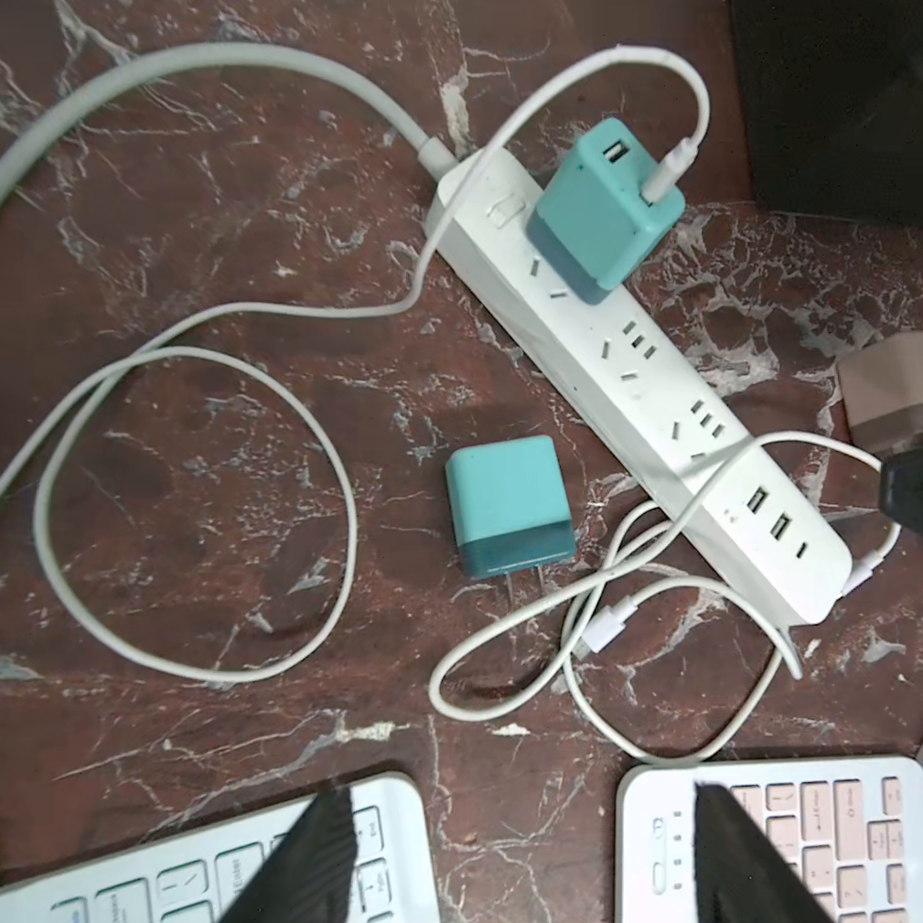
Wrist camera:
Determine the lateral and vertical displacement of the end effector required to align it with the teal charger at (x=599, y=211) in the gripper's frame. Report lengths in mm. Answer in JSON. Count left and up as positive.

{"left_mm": -28, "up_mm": 65}

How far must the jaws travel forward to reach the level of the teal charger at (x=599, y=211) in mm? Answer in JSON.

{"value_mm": 162}

